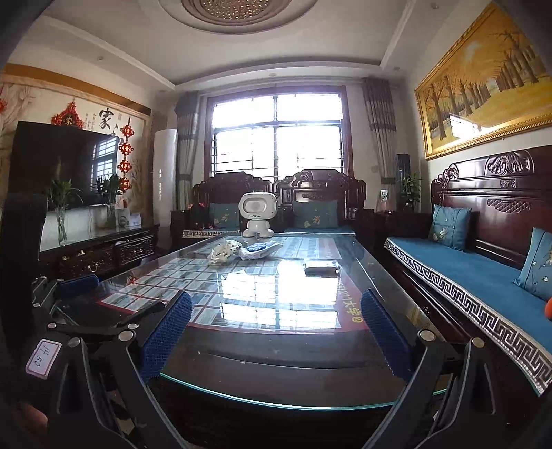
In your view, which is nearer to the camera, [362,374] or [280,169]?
[362,374]

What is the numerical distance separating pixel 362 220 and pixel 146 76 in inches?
121.81

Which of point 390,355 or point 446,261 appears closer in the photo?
point 390,355

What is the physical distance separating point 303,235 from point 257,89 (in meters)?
2.33

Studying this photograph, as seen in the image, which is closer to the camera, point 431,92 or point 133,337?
point 133,337

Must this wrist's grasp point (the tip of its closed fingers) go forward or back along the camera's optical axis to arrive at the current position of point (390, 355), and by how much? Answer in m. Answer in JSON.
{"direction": "back", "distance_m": 0.057}

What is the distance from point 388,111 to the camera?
2.09 metres

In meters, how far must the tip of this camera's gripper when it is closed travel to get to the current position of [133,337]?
0.09

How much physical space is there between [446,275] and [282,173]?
2.30 metres

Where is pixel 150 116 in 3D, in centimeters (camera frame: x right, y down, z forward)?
(-181.4, -168.9, 236.2)

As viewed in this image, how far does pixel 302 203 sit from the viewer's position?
2408mm

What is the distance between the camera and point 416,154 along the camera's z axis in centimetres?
200.5

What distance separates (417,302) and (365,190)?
165.3 cm

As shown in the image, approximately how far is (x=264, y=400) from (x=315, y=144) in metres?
2.78

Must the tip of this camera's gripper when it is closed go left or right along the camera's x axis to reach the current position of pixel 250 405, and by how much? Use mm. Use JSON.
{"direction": "left", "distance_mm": 32}

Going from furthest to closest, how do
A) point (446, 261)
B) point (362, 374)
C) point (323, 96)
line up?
point (323, 96), point (446, 261), point (362, 374)

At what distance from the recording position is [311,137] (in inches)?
101.27

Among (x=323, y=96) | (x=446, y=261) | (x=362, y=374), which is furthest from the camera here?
(x=323, y=96)

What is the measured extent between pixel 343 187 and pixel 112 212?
272.3 cm

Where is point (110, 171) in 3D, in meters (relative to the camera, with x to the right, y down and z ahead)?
(-1.938, -0.710, 1.869)

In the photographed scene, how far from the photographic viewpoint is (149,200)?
2.59 m

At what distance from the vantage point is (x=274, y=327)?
0.40m

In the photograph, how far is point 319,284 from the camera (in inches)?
24.02

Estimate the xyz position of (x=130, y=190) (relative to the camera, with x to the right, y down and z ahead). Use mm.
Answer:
(-1872, -534, 2251)

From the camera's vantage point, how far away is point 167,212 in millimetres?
2530

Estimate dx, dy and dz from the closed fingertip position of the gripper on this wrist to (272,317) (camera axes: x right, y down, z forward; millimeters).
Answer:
(-7, 149, 306)

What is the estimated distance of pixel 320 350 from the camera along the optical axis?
317 millimetres
